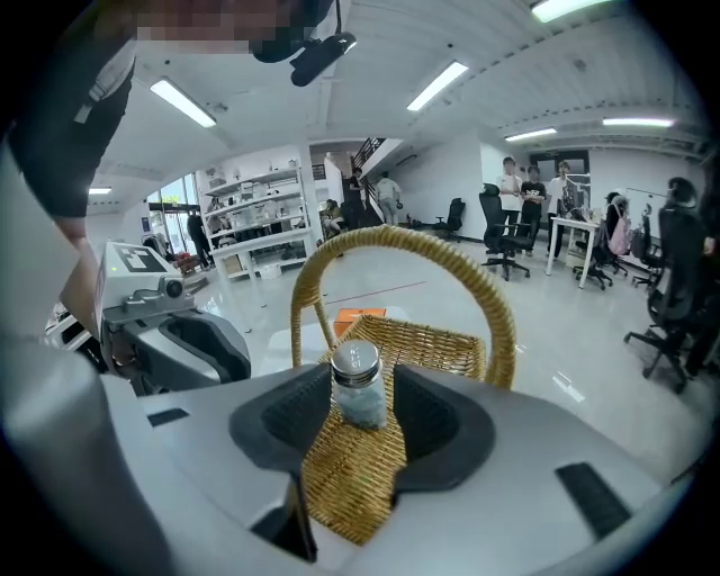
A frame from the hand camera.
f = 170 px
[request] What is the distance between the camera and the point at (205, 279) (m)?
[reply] Close to 3.30 metres.
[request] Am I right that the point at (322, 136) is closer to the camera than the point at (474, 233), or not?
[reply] Yes.
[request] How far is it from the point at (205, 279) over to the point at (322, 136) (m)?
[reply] approx 4.27 metres
